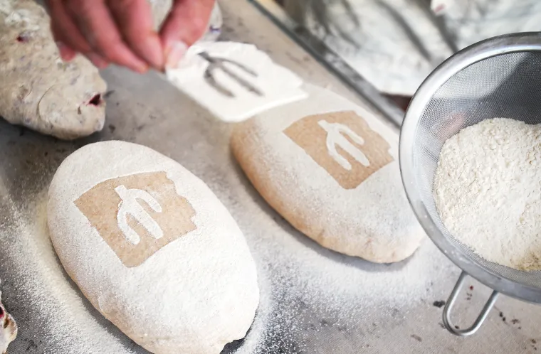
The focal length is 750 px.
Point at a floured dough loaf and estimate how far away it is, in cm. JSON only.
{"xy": [331, 175], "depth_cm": 73.2}
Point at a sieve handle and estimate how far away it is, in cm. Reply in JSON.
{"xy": [478, 318], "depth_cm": 62.8}
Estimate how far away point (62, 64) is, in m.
0.749
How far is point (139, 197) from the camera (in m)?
0.666
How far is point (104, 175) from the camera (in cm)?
67.8
